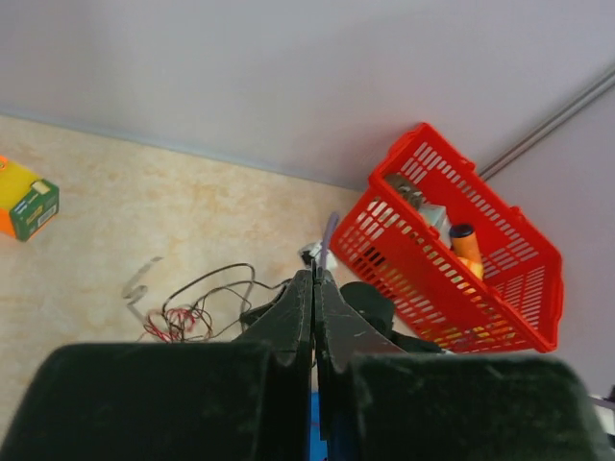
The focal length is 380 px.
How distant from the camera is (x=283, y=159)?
34.27 inches

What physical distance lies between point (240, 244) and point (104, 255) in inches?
9.31

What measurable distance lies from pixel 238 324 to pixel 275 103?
16.59 inches

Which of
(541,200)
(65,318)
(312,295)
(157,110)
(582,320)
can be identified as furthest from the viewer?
(541,200)

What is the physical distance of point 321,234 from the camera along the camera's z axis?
2.784ft

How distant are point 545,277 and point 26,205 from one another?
3.136 ft

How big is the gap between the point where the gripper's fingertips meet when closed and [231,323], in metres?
0.524

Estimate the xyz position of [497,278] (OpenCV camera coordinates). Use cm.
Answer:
(46.3, 11.8, 93.6)

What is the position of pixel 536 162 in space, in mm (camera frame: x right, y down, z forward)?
(564, -172, 936)

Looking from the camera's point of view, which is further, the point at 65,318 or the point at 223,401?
the point at 65,318

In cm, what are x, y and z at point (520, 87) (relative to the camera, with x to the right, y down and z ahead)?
(45.2, -31.2, 80.8)

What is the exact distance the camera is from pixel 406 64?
70.7 cm

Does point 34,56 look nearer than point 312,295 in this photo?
No

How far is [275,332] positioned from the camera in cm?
8.5

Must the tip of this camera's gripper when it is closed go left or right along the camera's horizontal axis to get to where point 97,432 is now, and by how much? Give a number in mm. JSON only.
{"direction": "left", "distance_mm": 18}

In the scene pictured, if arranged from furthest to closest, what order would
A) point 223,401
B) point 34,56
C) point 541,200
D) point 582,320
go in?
point 541,200 → point 582,320 → point 34,56 → point 223,401

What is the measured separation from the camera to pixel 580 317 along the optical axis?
0.806 metres

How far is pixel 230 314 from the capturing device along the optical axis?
64.3 centimetres

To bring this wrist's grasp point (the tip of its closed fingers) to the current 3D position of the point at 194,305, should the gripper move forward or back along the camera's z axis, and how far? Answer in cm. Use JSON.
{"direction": "forward", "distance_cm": 47.0}

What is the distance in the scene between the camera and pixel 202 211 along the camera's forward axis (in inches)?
28.53

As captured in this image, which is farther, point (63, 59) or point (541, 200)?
point (541, 200)

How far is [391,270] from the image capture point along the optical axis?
756 mm

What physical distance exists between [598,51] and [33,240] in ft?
3.568

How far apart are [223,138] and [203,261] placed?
10.68 inches

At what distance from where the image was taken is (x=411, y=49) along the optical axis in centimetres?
68.0

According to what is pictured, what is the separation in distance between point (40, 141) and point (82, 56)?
168 mm

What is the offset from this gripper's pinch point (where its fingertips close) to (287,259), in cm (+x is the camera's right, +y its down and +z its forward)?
(-5.1, 3.9, 61.7)
